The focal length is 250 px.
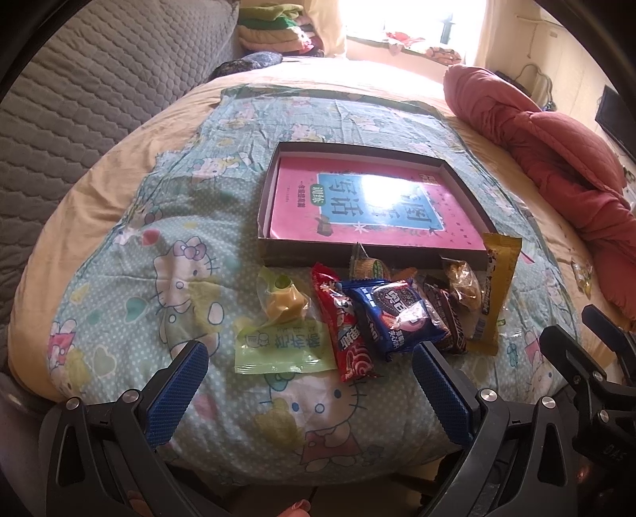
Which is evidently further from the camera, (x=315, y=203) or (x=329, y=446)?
(x=315, y=203)

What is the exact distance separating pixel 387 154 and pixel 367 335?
1.057 feet

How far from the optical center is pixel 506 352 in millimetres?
195

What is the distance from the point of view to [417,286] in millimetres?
225

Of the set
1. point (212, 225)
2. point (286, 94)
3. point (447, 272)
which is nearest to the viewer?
point (447, 272)

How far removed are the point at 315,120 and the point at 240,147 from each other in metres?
0.20

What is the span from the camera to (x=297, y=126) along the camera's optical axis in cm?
45.5

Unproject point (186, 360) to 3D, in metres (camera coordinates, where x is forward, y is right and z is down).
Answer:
(0.087, -0.052, 0.036)

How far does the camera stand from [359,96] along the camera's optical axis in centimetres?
59.6

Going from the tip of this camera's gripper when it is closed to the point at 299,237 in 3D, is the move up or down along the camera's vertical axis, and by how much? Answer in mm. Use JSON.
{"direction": "up", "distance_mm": 73}

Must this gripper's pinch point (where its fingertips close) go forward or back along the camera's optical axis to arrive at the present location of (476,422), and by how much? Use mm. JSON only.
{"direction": "back", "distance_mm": 76}

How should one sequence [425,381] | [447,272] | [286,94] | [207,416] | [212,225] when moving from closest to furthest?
1. [425,381]
2. [207,416]
3. [447,272]
4. [212,225]
5. [286,94]

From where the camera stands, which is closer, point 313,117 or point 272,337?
point 272,337

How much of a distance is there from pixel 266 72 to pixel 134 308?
1135mm

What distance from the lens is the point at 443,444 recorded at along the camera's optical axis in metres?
0.16

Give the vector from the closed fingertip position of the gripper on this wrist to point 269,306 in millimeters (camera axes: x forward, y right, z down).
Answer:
(65, -35, -7)

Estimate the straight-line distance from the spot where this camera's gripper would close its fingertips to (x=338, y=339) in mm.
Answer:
62

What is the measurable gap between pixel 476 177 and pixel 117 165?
2.466ft

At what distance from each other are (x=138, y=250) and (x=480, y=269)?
0.42 meters

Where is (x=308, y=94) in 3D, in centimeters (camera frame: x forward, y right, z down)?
(58.0, -1.4, -52.3)

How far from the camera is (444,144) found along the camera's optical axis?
0.50 m

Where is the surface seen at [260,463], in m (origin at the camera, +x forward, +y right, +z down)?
(0.148, -0.042, 0.152)

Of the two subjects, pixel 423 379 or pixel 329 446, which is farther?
pixel 329 446

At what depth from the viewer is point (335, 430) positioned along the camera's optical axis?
6.17 inches

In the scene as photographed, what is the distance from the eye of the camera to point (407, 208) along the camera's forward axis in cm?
31.4

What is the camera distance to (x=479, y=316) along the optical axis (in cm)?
19.3

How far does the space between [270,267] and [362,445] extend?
182 mm
